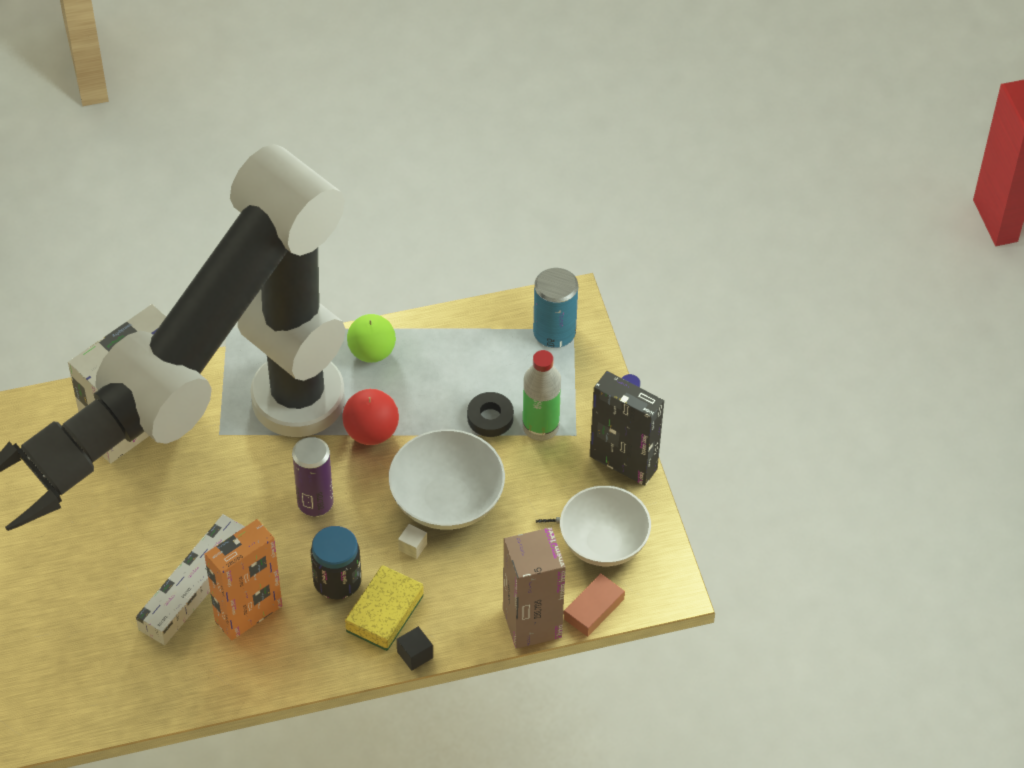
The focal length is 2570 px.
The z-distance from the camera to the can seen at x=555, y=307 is 3.9 m.
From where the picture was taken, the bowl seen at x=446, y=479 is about 3.8 m away.
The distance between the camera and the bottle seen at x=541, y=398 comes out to 3.7 m.
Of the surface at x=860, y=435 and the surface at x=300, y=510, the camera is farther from the surface at x=860, y=435.
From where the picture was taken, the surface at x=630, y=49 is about 5.1 m away.
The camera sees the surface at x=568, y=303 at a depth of 3.9 m.
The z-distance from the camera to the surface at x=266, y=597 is 3.6 m.
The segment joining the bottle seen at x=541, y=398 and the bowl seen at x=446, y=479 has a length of 0.2 m.
